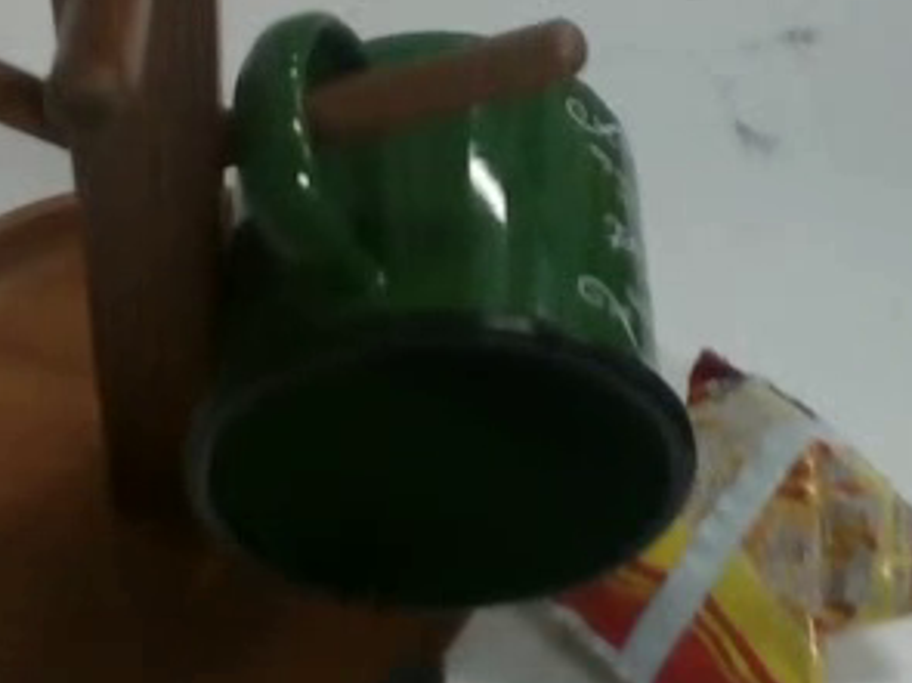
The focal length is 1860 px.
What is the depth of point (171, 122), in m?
0.291
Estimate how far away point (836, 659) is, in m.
0.439
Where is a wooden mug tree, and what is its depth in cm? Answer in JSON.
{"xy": [13, 554], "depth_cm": 40.5}
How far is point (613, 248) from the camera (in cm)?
33.9
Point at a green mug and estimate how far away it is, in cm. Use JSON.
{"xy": [437, 424], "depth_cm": 35.9}
